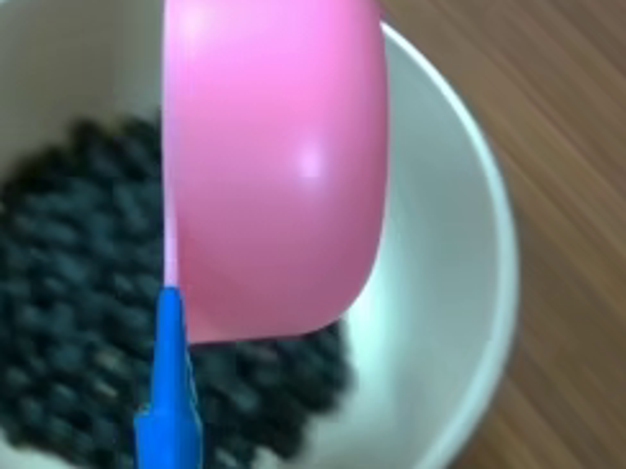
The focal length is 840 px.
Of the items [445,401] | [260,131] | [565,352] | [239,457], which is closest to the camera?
[260,131]

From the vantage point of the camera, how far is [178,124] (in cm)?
12.5

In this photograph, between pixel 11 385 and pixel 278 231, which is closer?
pixel 278 231

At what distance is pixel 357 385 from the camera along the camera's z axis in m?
0.254

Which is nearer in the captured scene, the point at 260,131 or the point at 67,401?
the point at 260,131

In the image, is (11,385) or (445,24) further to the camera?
(445,24)

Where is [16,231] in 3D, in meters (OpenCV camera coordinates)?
(-0.088, -0.001, 0.239)

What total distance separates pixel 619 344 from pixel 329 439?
140mm

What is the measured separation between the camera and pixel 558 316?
0.330 metres

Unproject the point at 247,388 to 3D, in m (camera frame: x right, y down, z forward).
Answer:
(-0.019, 0.045, 0.238)

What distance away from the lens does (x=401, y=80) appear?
0.240 m

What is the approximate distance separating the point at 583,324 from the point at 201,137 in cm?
24.2

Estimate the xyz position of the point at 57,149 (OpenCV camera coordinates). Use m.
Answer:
(-0.081, -0.027, 0.260)

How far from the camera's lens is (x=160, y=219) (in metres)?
0.244

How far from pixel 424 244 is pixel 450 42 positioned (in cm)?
15.6

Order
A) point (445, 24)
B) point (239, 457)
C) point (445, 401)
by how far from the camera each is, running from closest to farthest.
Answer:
1. point (445, 401)
2. point (239, 457)
3. point (445, 24)

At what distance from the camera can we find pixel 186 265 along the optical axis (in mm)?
131

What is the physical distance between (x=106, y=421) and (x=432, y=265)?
10.2cm

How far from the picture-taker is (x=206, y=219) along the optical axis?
5.02 inches

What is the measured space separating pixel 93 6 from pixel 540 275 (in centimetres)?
19.6

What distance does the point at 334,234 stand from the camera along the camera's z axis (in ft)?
0.438

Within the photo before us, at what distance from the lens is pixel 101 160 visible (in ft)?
0.838

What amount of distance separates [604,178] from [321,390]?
174mm
